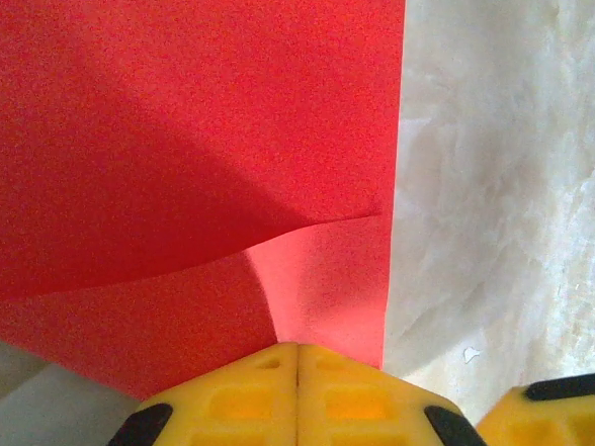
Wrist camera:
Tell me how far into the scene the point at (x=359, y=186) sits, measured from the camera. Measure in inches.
Roughly 4.1 inches.
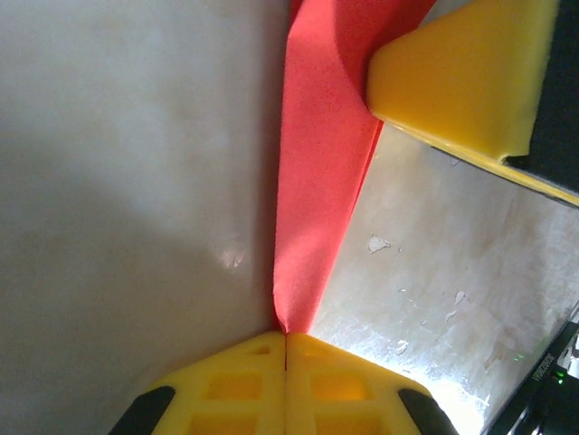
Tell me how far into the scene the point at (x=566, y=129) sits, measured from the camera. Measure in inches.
Roughly 2.5 inches.
